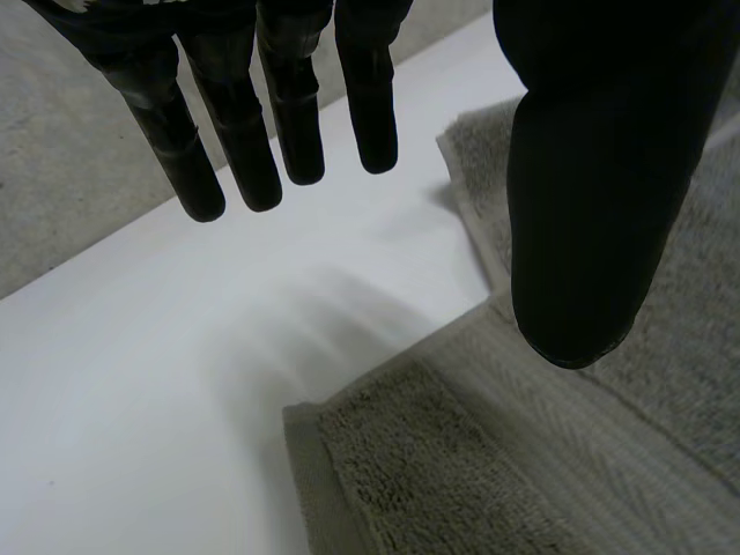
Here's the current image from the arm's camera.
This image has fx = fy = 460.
**what is the distance from camera to point (406, 54) minus the distance to point (112, 289)
Answer in m.**
0.311

**Tell me how far it is between point (2, 429) and point (266, 515). Answer in m.**
0.203

**Find the distance between point (164, 216) and point (32, 30). Answer in m.**
0.217

**How far is point (164, 216) from where the picture was taken, in m?**
0.520

